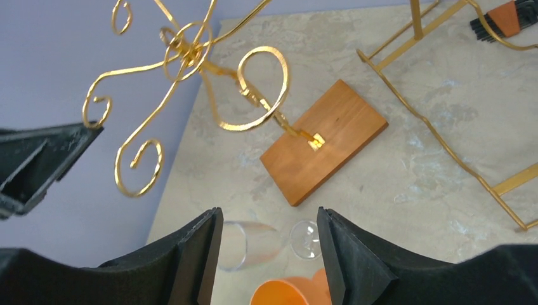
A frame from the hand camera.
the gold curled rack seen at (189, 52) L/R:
Left
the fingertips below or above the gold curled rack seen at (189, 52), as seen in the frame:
Below
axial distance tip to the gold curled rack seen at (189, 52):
0.146 m
